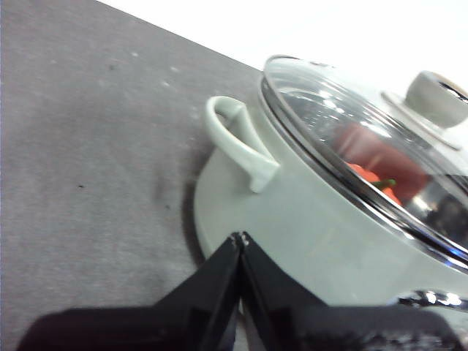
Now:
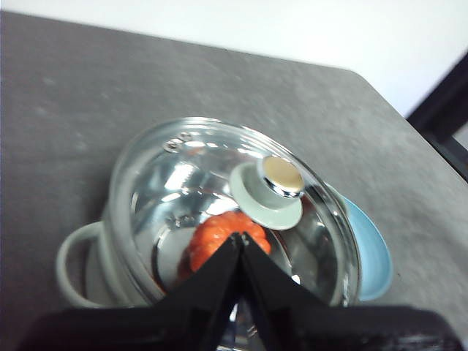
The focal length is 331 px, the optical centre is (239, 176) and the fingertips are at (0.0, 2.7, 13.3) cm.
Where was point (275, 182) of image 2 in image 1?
[453, 88]
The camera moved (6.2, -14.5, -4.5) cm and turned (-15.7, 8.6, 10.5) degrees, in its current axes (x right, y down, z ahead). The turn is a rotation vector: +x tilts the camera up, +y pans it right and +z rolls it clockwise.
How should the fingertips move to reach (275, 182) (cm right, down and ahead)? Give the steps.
Match in image 1: (453, 88)
Lens distortion: small
With the camera's turn undone = (453, 88) rotated by (15.7, -8.6, -10.5) degrees = (383, -44)
Disparity in y = -44 - 182 = -226 px
Pixels from centre = -44 - 176 = -220 px
Depth = (focal length * move down - pixels from centre * move ahead) / disparity = (331 * (-14.5) - (-220) * (-4.5)) / (-226) = (-4799.5 - 990) / (-226) = -5789.5 / (-226) = 25.6 cm
Right of the camera = (x - centre x) * depth / focal length = (275 - 239) * 25.6 / 331 = 2.8 cm
Down from the camera = (y - centre y) * depth / focal length = (182 - 176) * 25.6 / 331 = 0.5 cm
From the fingertips = (right, down, depth) - fingertips = (2.8, 0.5, 25.6) - (0.0, 2.7, 13.3) = (2.8, -2.2, 12.3) cm
Would closing now pinch that exact spot? no
